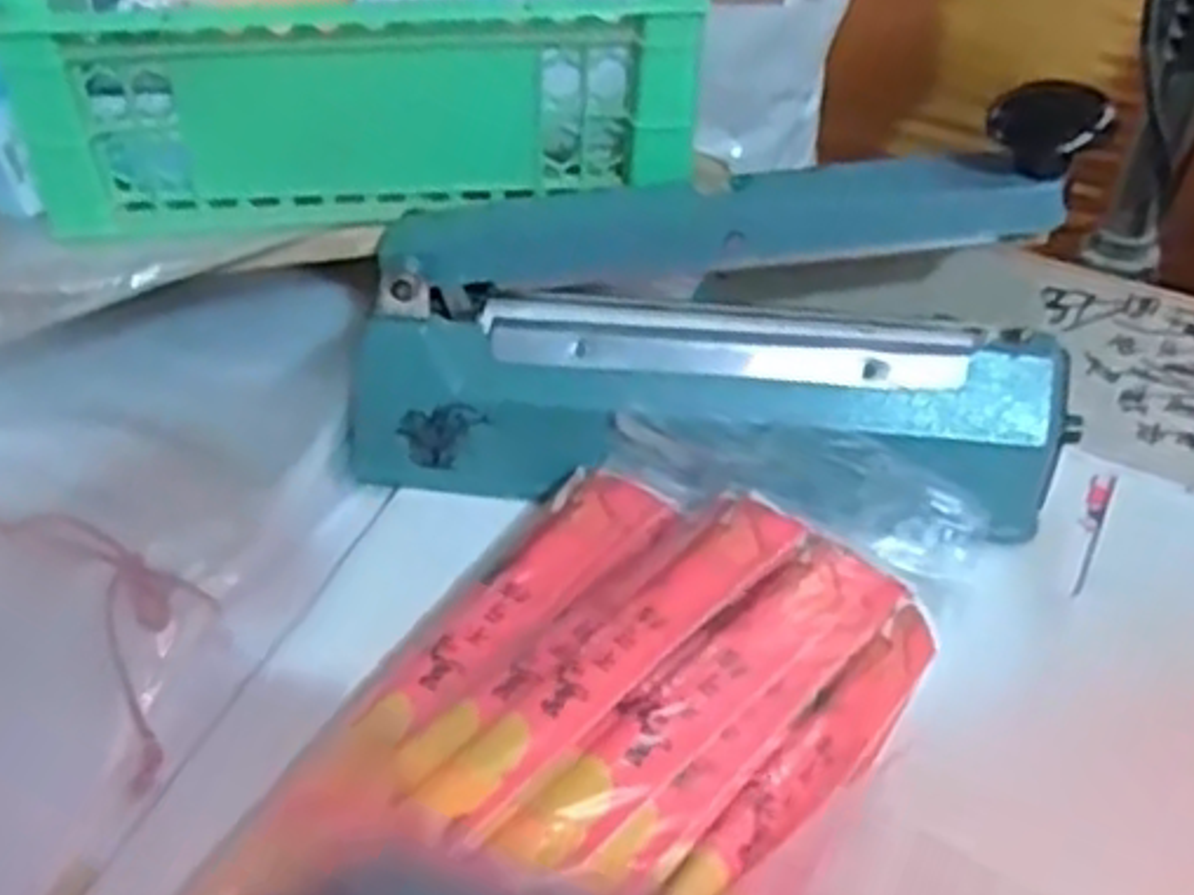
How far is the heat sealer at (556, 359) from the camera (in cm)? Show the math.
Edge pixels: (368, 316), (1069, 378)
True size: about 30.6 cm
Size in pixels = sqrt((1069 - 368)^2 + (378 - 316)^2) = 704 px
Focal length: about 1320 px
Distance = focal length * true size / size in pixels = 1320 * 30.6 / 704 = 57.4 cm
